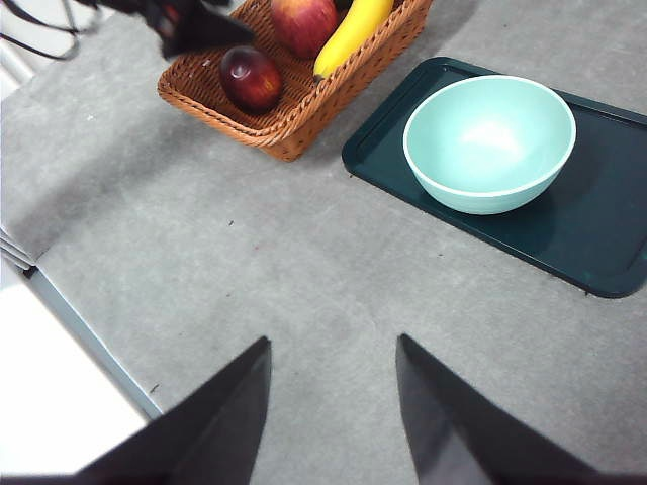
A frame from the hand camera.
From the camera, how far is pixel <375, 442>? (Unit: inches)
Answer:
11.8
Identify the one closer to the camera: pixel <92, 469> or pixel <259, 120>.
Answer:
pixel <92, 469>
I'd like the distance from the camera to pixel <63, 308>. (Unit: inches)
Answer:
17.1
